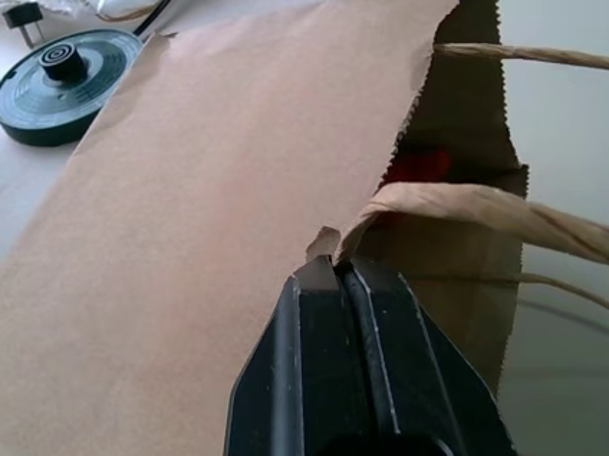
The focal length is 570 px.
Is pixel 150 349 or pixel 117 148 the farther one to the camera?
pixel 117 148

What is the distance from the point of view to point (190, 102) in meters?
0.204

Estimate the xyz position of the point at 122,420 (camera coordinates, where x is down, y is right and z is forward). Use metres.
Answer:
(0.043, -0.040, 0.123)

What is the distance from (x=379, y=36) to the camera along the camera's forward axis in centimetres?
17.1

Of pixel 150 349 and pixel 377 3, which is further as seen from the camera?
pixel 377 3

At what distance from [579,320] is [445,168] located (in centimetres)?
8.8

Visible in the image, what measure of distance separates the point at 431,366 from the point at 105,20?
0.464 m

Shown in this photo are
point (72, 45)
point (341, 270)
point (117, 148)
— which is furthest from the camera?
point (72, 45)

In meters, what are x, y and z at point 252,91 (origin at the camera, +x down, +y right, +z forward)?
(-0.046, -0.018, 0.190)

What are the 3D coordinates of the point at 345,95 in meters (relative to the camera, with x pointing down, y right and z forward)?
(-0.037, 0.011, 0.161)

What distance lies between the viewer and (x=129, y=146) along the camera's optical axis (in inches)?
7.90

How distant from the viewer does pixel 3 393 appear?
139mm

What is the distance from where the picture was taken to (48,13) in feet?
1.554

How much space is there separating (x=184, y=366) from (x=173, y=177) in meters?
0.072

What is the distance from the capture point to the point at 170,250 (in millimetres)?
154

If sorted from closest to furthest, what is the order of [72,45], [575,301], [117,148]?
[117,148] < [575,301] < [72,45]

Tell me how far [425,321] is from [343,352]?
1.2 cm

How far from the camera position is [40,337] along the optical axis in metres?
0.148

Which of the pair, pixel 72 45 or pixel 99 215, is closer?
pixel 99 215

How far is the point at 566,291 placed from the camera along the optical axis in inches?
9.52

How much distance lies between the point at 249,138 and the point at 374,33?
50 millimetres

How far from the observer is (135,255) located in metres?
0.158
